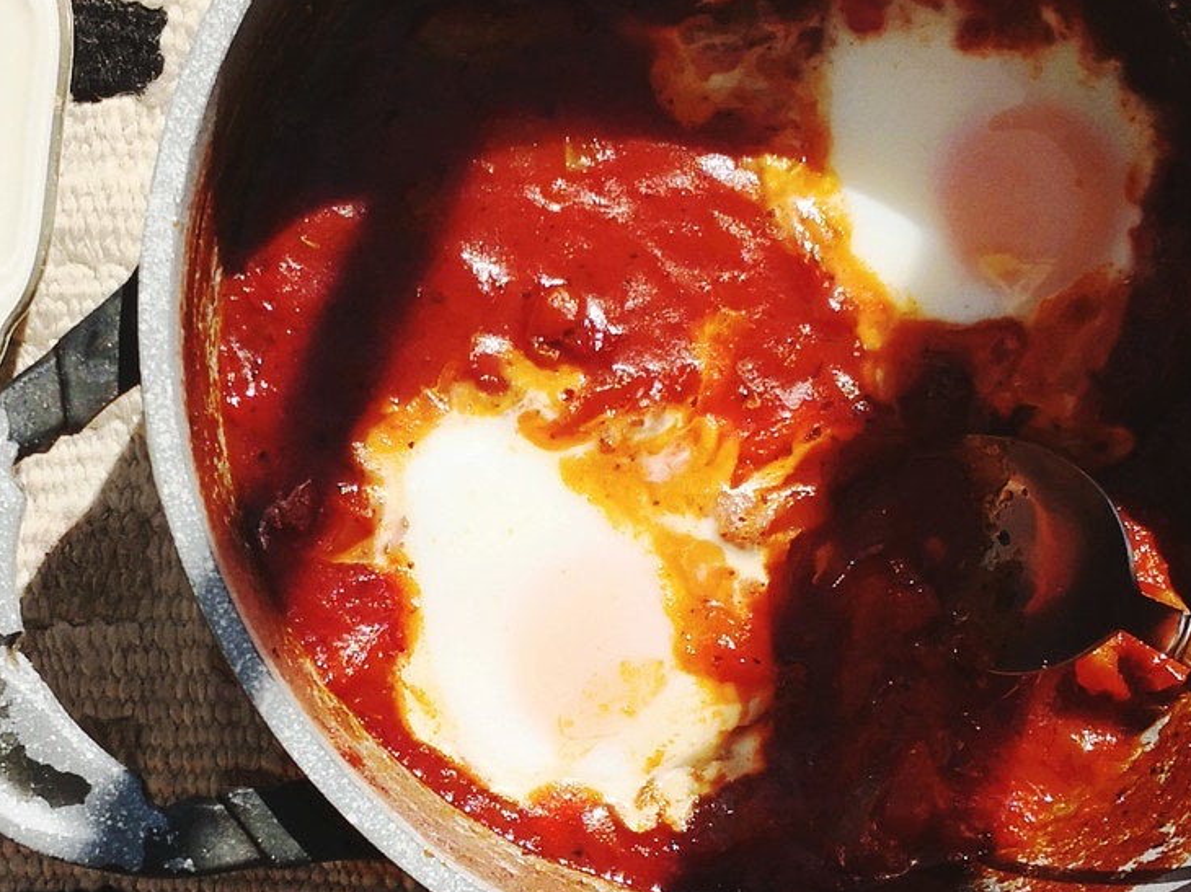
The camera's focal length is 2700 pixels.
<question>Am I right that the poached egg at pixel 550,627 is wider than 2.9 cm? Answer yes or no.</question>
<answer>Yes.</answer>
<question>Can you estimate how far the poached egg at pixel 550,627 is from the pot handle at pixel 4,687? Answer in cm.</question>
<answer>Best guess: 11.9 cm.</answer>
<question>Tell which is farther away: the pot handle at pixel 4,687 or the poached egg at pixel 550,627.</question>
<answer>The poached egg is the more distant one.</answer>
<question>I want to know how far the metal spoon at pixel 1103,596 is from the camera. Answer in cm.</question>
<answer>48.5 cm, roughly.</answer>
